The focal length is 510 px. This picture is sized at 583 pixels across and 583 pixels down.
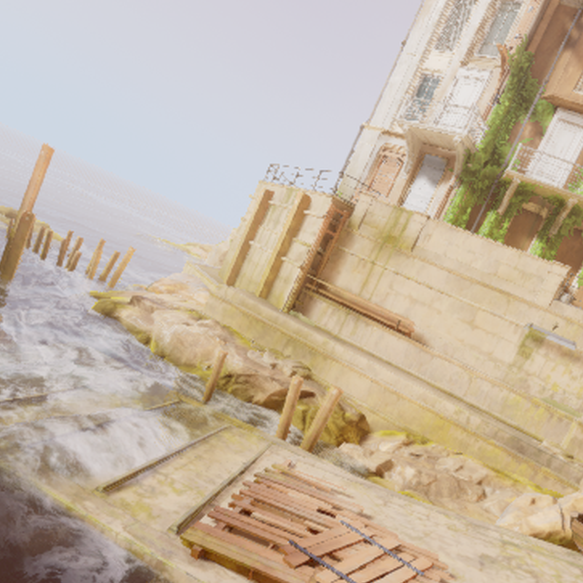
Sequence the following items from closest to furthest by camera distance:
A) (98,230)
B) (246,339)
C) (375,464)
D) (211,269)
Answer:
(375,464), (246,339), (211,269), (98,230)

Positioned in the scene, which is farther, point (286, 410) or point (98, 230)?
point (98, 230)

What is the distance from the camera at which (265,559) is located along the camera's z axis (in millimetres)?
7985

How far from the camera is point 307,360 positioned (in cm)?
1877

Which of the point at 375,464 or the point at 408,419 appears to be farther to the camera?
the point at 408,419

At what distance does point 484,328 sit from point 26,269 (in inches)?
837

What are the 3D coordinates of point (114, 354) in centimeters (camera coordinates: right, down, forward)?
(-645, 236, 1865)

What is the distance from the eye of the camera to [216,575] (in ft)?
25.0

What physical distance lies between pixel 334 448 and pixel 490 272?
8.45 metres

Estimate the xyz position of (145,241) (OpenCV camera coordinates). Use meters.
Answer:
(-17.57, -5.74, 62.42)

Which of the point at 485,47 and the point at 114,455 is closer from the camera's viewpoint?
the point at 114,455

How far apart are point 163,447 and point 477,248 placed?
1327cm

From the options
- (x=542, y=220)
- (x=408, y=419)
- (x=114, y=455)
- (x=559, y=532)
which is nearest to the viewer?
(x=114, y=455)

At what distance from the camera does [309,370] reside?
1865 centimetres

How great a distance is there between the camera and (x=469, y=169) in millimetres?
23463

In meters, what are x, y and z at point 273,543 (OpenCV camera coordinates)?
(-0.30, 4.40, 8.64)

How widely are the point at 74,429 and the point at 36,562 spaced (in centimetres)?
336

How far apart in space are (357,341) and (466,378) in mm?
4267

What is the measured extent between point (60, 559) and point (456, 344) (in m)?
14.8

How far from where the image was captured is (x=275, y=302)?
71.5 feet

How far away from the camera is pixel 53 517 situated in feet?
26.6

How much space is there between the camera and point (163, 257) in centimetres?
5524

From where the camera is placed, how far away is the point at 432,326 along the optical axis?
752 inches
